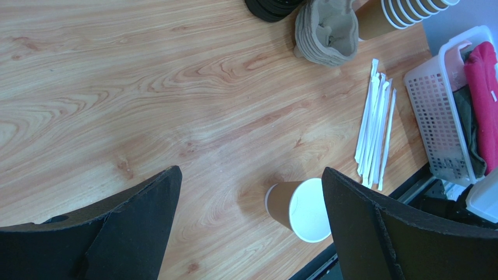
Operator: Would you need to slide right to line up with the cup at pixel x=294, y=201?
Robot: Yes
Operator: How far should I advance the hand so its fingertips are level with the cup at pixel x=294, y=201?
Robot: 0.075 metres
